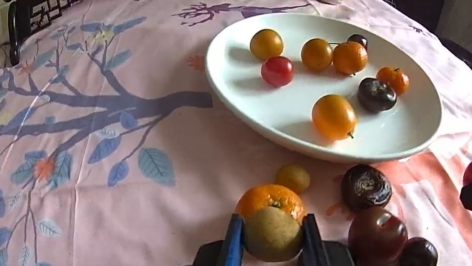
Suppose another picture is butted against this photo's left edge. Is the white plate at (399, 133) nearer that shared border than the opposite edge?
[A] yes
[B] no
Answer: B
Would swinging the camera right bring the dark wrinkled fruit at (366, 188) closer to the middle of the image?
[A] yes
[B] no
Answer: A
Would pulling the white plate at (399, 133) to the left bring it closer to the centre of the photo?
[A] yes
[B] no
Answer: A
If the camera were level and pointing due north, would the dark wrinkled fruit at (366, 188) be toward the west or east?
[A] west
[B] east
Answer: B
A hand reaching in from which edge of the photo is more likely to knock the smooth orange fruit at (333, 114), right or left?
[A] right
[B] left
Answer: A
